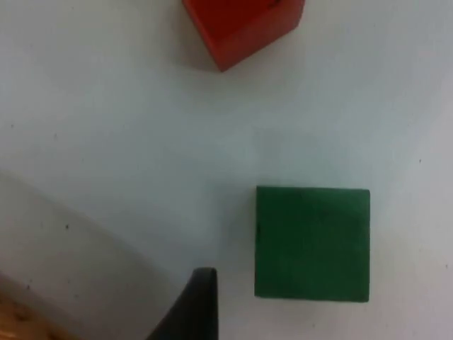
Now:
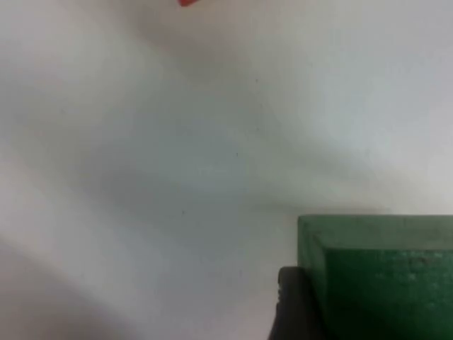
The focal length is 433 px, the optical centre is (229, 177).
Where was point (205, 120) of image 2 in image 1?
[223, 127]
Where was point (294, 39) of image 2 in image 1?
[285, 68]
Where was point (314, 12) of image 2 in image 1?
[298, 49]
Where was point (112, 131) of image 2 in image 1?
[157, 137]
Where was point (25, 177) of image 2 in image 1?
[95, 172]
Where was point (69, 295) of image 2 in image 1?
[127, 256]
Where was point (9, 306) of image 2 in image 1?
[83, 266]
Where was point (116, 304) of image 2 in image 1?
[161, 263]
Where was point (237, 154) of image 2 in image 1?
[246, 151]
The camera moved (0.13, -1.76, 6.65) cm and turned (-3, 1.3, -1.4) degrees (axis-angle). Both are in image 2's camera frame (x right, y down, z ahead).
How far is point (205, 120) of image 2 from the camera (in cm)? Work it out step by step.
Same point in image 1: (223, 127)
Lens distortion: small
With the camera's turn undone = (223, 127) rotated by (3, -1.3, 1.4) degrees = (215, 104)
Shift in y = 104 - 120 = -16 px
Pixels from centre = 104 - 177 = -73 px
Depth = (focal length × move down - pixels from centre × move ahead) / shift = (433 × (-1.76) - (-73) × 6.65) / (-16) = (-762.08 - (-485.45)) / (-16) = -276.63 / (-16) = 17.3 cm
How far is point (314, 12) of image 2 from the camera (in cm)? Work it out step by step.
Same point in image 1: (298, 49)
Lens distortion: small
With the camera's turn undone = (298, 49) rotated by (3, -1.3, 1.4) degrees = (292, 26)
Shift in x = 292 - 314 = -22 px
Pixels from centre = 292 - 229 = 63 px
Depth = (focal length × move right - pixels from centre × move ahead) / shift = (433 × 0.13 - 63 × 6.65) / (-22) = (56.29 - 418.95) / (-22) = -362.66 / (-22) = 16.5 cm
